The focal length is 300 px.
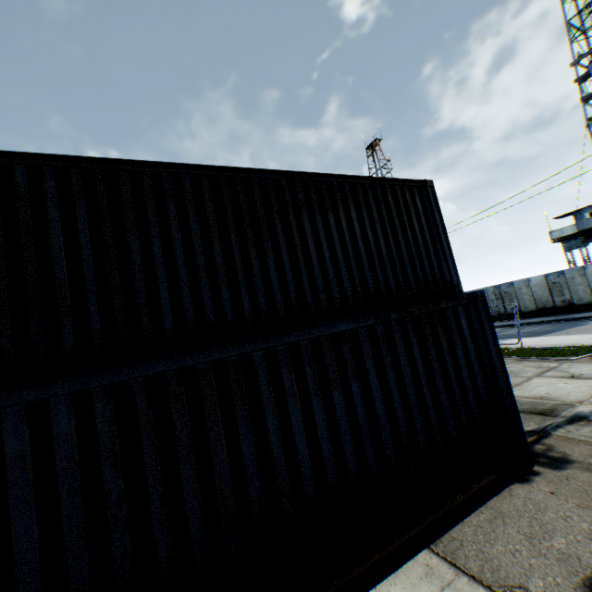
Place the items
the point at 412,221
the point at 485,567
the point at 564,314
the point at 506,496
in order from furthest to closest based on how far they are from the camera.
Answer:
the point at 564,314 → the point at 412,221 → the point at 506,496 → the point at 485,567

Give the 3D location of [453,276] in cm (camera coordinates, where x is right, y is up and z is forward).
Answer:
(383, 48, 718)

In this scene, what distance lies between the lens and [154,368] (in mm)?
2844

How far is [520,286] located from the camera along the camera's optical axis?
1021 inches

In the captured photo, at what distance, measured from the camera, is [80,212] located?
4113 mm

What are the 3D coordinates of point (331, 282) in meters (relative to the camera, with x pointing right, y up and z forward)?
(0.68, 0.26, 5.68)

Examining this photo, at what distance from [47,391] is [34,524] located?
99 centimetres

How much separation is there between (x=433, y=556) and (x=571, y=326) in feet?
69.4

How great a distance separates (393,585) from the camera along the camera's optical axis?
10.7ft

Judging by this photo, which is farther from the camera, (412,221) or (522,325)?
(522,325)

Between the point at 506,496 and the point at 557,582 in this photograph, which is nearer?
the point at 557,582

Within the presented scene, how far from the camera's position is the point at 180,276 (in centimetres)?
452

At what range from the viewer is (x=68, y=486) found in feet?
7.97

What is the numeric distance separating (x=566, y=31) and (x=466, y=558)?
4278 centimetres

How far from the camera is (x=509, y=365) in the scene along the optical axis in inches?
450

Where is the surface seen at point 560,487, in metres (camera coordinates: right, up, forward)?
(3.79, -2.76, 4.25)

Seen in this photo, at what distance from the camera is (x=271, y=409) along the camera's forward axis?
10.7 ft

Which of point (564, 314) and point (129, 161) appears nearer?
point (129, 161)

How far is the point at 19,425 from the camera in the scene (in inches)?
93.5

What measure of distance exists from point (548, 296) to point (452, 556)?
28121 mm

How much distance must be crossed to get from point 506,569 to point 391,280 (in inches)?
180

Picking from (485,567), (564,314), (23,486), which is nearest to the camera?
(23,486)

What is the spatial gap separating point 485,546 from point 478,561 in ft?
0.85
